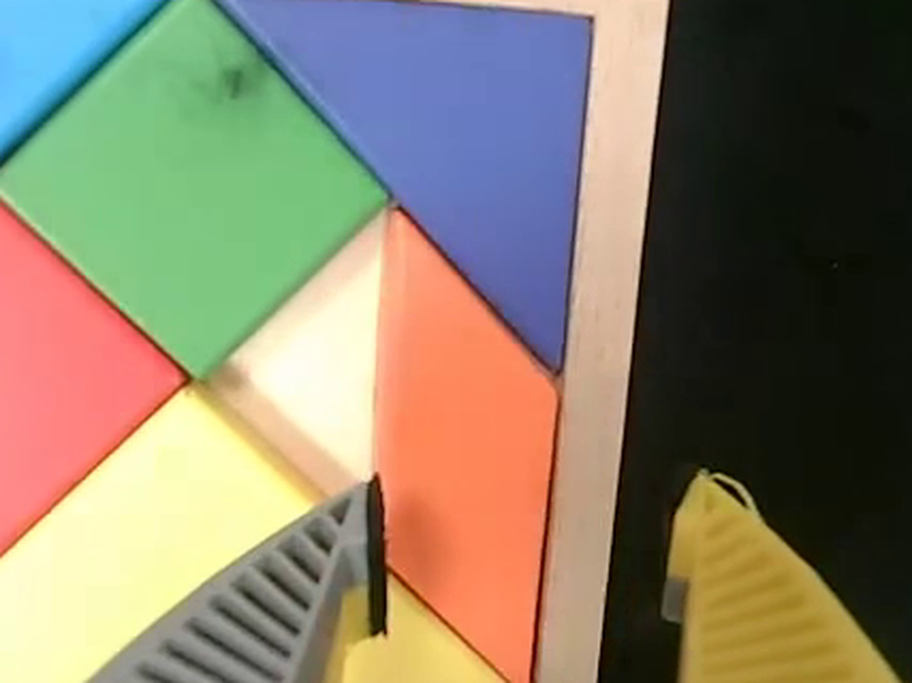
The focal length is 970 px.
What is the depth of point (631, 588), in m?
0.155
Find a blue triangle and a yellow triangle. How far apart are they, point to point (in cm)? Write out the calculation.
Blue triangle: pixel (453, 99), depth ≈ 13.0 cm
Yellow triangle: pixel (421, 660), depth ≈ 14.9 cm
Offset across the image ≈ 8.1 cm
Depth offset = 14.9 − 13.0 = 1.9 cm
Straight-line distance = √(offset across the image² + depth offset²) = √(8.1² + 1.9²) = 8.3 cm
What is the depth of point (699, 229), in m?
0.142
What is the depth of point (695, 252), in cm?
14.3
